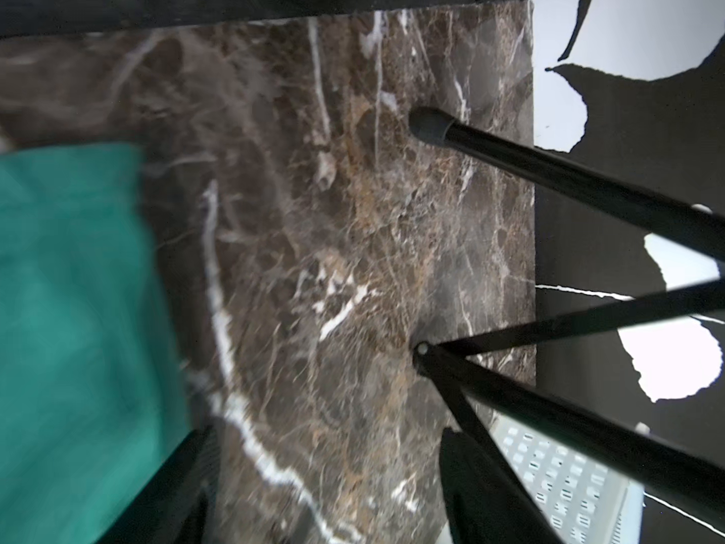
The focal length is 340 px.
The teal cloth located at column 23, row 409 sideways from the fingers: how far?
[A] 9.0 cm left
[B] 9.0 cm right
[A] 9.0 cm left
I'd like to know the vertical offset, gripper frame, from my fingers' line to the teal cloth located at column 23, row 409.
0.8 cm up
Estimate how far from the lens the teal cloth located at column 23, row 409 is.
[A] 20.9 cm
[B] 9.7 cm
[B] 9.7 cm
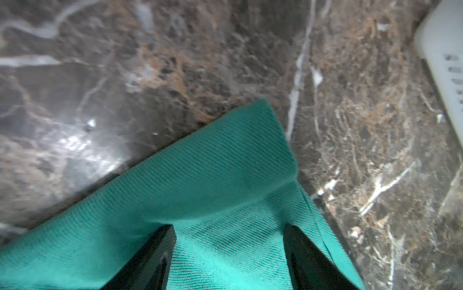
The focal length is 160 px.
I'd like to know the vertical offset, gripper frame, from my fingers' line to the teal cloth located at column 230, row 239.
0.6 cm down
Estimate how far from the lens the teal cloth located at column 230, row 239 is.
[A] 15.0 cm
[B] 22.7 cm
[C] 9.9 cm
[C] 9.9 cm
